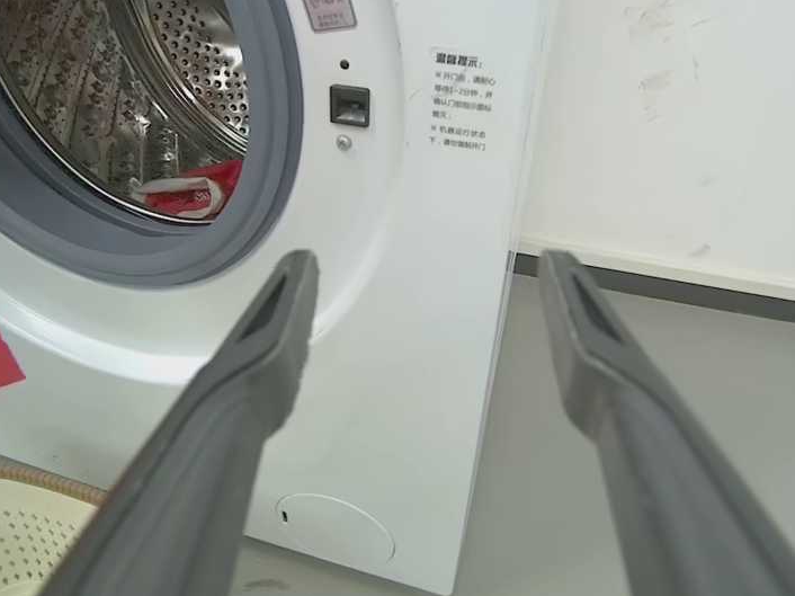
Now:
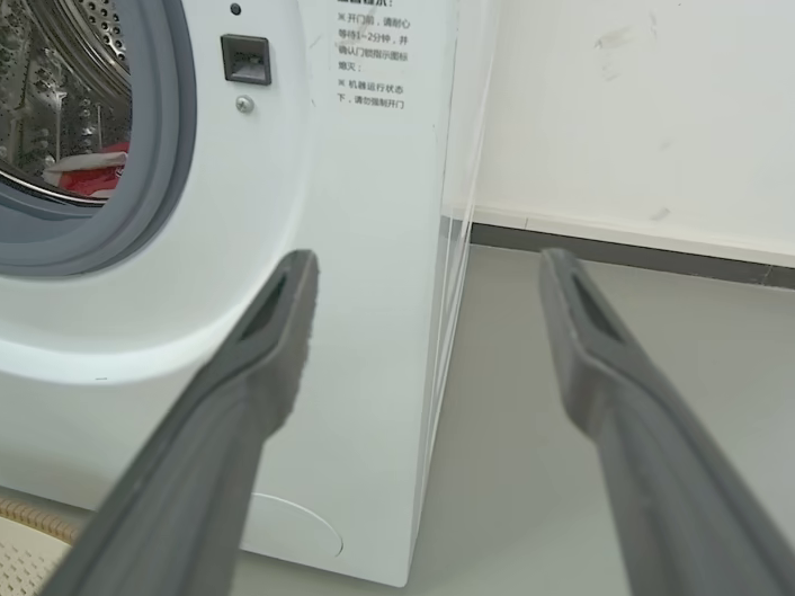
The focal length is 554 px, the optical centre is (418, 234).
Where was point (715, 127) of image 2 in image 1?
[756, 167]
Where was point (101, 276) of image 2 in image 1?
[197, 287]
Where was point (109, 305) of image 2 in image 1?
[201, 314]
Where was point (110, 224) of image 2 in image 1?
[214, 241]
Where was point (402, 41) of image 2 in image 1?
[487, 95]
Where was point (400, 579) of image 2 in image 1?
[446, 588]
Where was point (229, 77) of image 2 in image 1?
[333, 119]
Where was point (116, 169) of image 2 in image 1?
[196, 192]
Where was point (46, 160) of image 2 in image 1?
[131, 182]
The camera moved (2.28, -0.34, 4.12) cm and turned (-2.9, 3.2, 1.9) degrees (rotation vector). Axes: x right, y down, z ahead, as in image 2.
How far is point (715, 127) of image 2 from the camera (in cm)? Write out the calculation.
Same point in image 1: (756, 167)
Lens distortion: small
With the camera's turn undone = (756, 167) rotated by (2.9, -3.2, -1.9) degrees = (715, 130)
Disparity in y = 130 − 127 = 3 px, too small to triangulate
Depth by eye ≈ 80.3 cm
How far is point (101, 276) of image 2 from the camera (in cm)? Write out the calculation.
Same point in image 1: (197, 287)
Lens distortion: small
With the camera's turn undone = (197, 287) rotated by (2.9, -3.2, -1.9) degrees = (163, 268)
Disparity in x = 163 − 101 = 62 px
Pixels from centre = 163 − 418 = -255 px
Depth = (focal length × move right − pixels from centre × move ahead) ÷ disparity = (554 × 2.28 − (-255) × 4.12) ÷ 62 = (1263.12 − (-1050.6)) ÷ 62 = 2313.72 ÷ 62 = 37.3 cm
